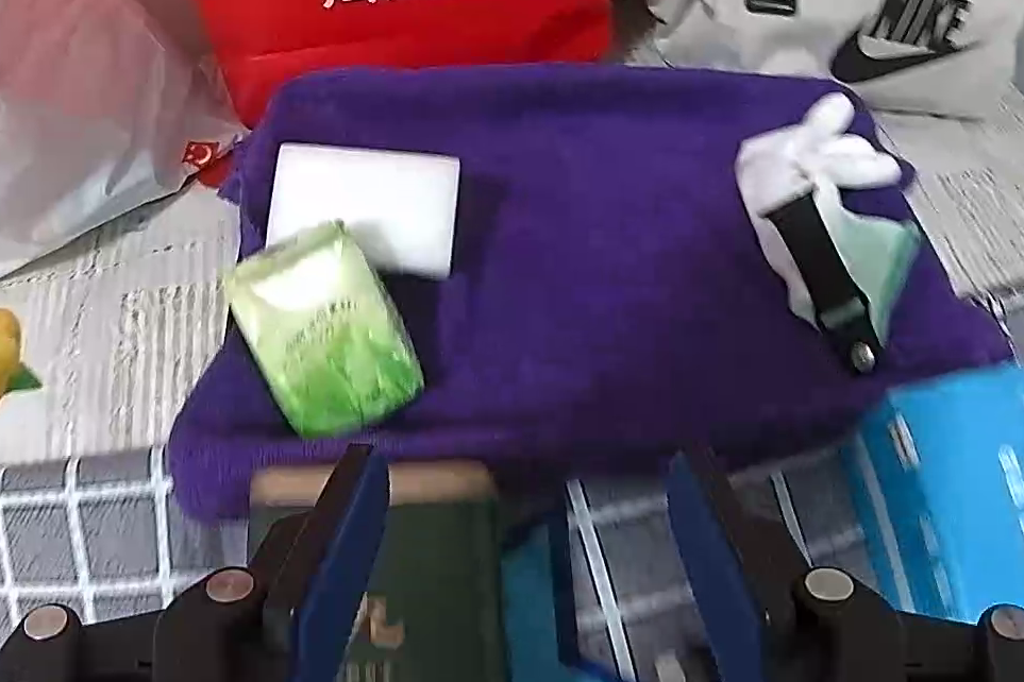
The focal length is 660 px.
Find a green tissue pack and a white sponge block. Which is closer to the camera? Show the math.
Green tissue pack: at (328, 342), depth ≈ 23.9 cm
White sponge block: at (370, 204), depth ≈ 26.7 cm
Comparison: 23.9 < 26.7
Closer to the camera: green tissue pack
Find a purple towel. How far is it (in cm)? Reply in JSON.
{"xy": [593, 289], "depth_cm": 30.1}
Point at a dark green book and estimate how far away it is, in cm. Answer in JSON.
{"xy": [402, 661], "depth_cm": 16.0}
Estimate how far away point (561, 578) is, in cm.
23.1
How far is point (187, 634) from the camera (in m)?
0.065
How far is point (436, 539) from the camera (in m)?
0.181
